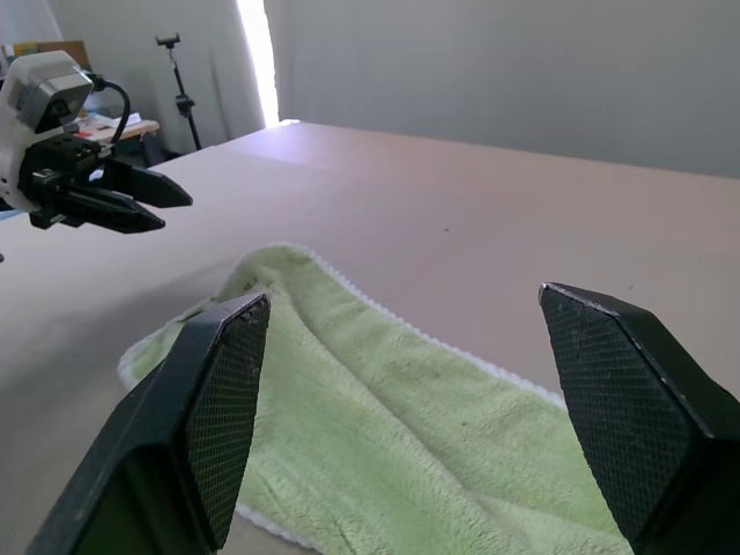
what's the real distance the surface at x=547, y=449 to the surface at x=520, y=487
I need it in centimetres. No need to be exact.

About 3 centimetres apart.

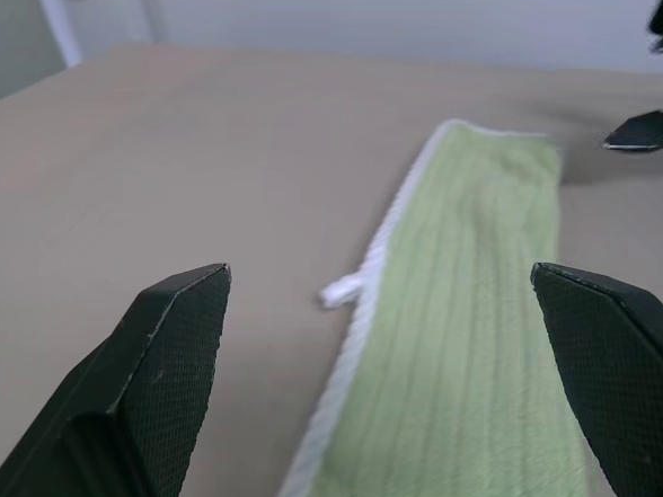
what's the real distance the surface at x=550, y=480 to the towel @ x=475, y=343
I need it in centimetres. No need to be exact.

About 6 centimetres apart.

